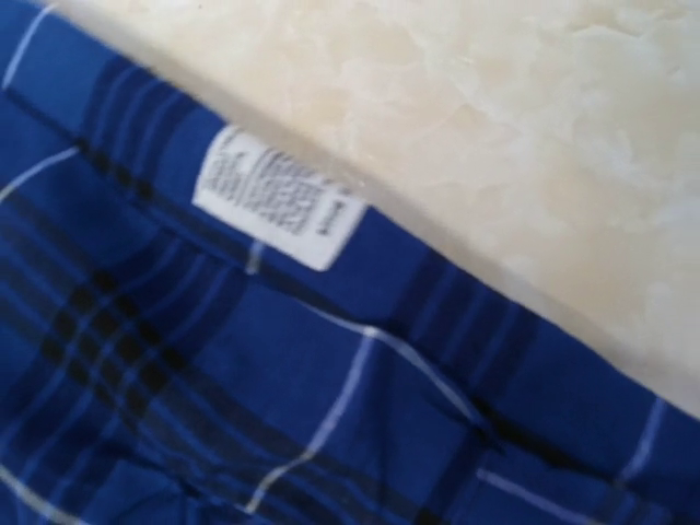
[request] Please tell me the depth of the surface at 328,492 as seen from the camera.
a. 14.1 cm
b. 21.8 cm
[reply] a
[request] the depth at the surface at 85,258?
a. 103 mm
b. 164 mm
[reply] b
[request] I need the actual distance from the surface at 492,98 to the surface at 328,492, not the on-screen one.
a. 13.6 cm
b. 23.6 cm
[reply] a
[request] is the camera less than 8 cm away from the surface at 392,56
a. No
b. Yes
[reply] a
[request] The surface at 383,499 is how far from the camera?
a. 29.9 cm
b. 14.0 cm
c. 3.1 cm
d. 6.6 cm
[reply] b
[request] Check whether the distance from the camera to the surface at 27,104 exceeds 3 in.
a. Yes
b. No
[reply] a
